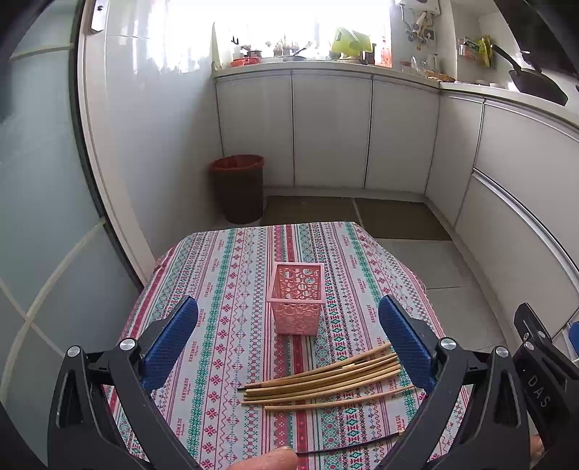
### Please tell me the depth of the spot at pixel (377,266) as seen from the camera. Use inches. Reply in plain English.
The picture puts the spot at pixel (377,266) at a depth of 18.5 inches.

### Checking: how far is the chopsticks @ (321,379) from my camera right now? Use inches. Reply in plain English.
From the look of it, the chopsticks @ (321,379) are 10.5 inches from the camera.

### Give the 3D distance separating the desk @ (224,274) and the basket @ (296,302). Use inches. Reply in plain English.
The basket @ (296,302) lies at a distance from the desk @ (224,274) of about 9.1 inches.

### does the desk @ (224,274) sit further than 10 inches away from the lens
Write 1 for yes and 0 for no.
1

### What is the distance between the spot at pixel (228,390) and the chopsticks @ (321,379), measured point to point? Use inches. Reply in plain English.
The straight-line distance between the spot at pixel (228,390) and the chopsticks @ (321,379) is 5.4 inches.

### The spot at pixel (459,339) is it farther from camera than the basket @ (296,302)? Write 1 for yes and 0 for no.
1

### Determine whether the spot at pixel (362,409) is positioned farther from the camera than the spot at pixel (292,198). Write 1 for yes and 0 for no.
0

